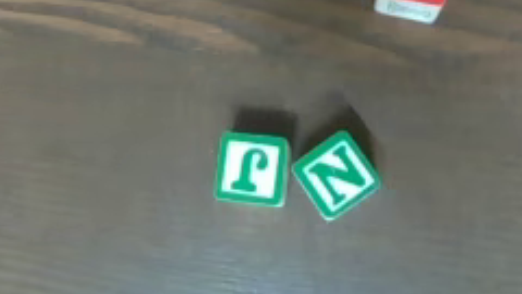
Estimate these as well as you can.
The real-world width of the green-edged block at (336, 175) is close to 2.9cm.
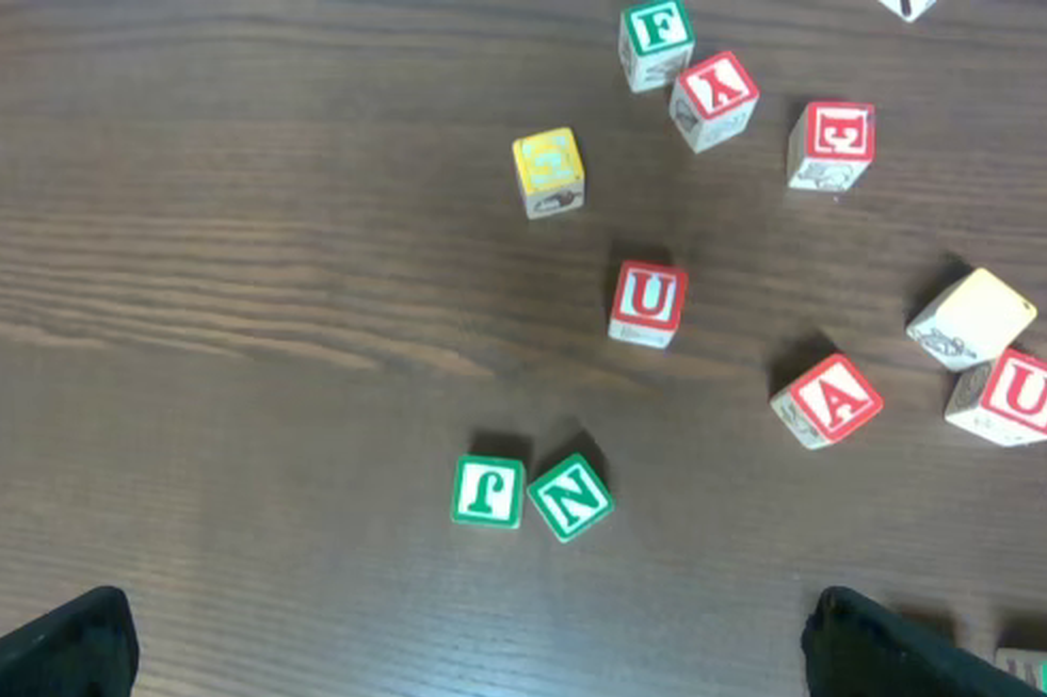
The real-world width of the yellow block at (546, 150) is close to 2.9cm.
